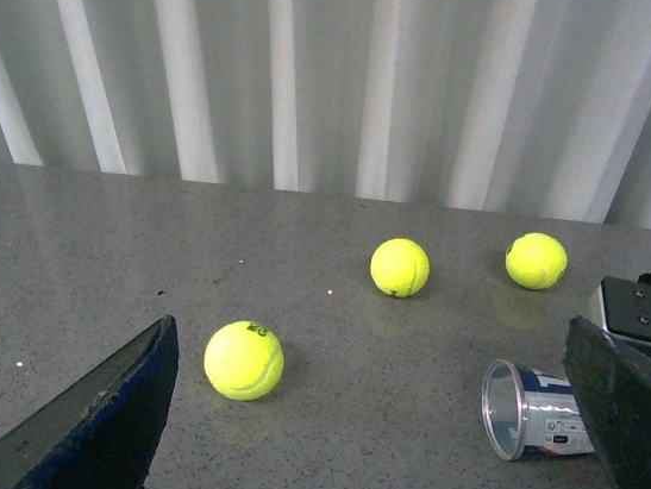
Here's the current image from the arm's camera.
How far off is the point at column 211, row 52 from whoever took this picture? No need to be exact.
Approximately 66 centimeters.

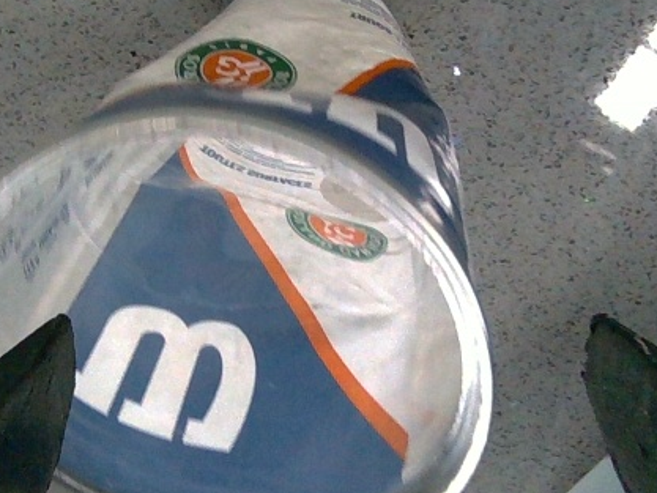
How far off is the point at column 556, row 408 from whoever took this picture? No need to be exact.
Approximately 35 centimeters.

